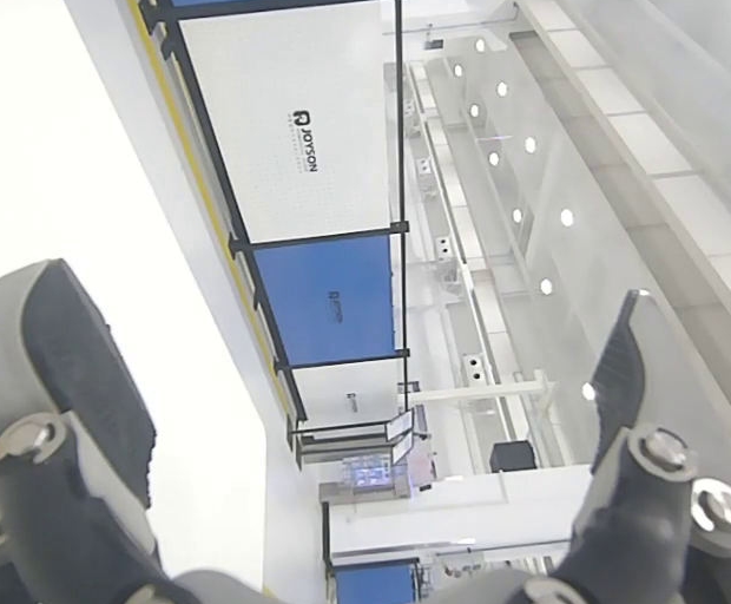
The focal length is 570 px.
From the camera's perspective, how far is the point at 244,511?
2.802ft

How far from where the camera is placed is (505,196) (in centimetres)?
635.2

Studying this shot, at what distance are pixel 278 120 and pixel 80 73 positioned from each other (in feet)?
6.17

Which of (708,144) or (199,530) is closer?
(199,530)

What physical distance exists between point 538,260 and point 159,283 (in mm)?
5525

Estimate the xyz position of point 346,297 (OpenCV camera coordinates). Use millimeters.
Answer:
(-110, -24, 3109)

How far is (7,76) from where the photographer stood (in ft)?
1.09

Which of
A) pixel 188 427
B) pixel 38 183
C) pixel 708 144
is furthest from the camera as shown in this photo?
pixel 708 144

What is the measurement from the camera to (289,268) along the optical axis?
290.6 centimetres

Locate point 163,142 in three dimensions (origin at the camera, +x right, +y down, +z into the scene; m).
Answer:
(-0.893, -0.704, 2.328)

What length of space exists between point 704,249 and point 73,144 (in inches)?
157.64

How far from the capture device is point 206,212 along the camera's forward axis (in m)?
2.63

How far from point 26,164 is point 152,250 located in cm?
22.3

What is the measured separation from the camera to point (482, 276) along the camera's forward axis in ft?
19.55

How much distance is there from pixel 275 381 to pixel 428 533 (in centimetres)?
149.3

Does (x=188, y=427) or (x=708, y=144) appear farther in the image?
(x=708, y=144)

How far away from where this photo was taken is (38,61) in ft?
1.21

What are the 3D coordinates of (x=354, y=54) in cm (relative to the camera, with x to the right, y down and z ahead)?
(-4.2, -95.3, 203.8)

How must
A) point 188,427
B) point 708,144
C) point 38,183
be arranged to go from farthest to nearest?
point 708,144, point 188,427, point 38,183

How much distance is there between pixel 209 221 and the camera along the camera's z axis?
2.65 meters

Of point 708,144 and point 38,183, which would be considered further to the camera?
point 708,144

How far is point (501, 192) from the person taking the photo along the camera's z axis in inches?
251.76

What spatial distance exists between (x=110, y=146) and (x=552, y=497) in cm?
412.3
